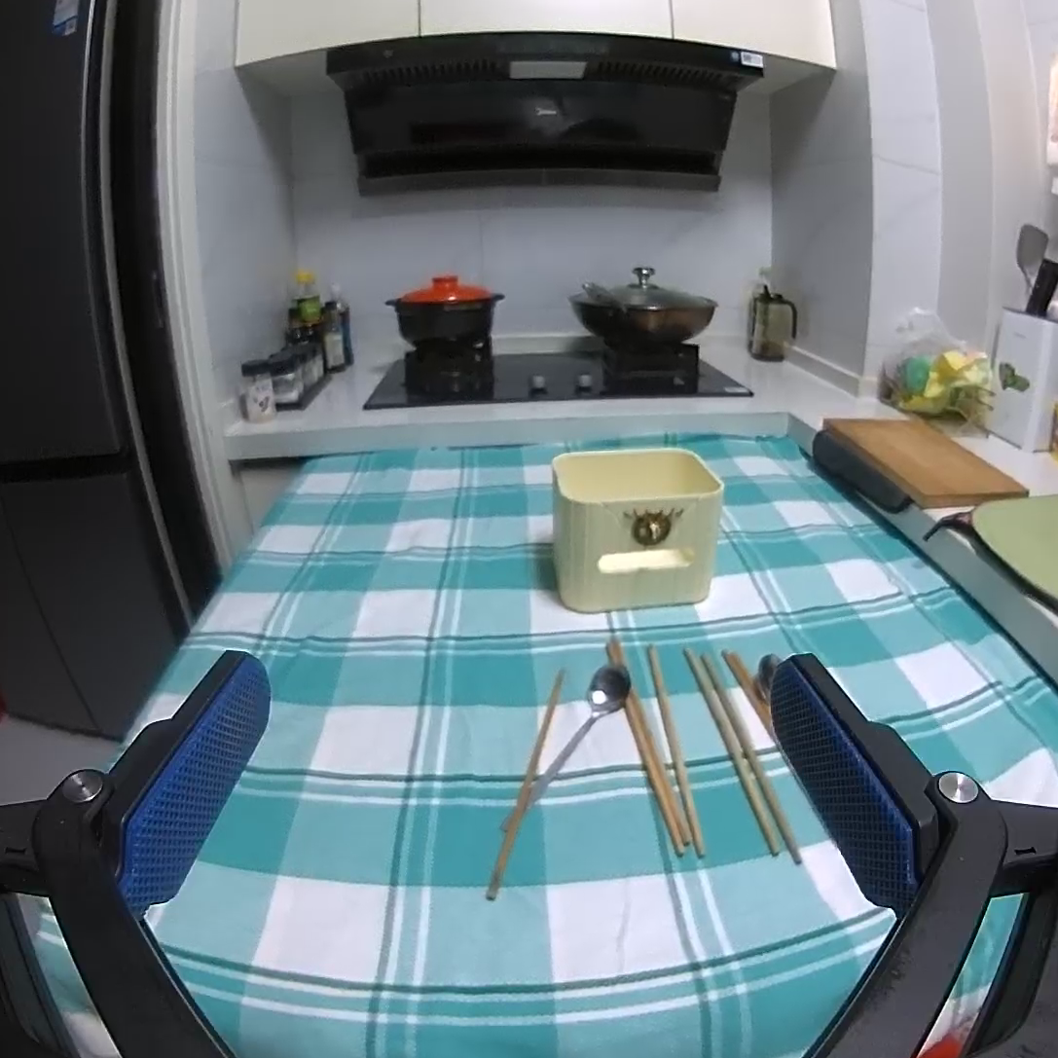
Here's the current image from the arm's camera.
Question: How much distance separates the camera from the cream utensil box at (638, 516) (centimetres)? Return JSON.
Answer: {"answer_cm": 55.2}

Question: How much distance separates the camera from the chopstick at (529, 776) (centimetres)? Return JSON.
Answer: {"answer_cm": 40.2}

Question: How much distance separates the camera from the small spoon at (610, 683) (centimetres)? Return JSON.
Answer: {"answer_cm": 47.4}

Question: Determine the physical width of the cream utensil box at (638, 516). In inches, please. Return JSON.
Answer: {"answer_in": 6.4}

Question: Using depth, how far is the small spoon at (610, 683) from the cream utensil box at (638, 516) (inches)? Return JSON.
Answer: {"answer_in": 6.3}

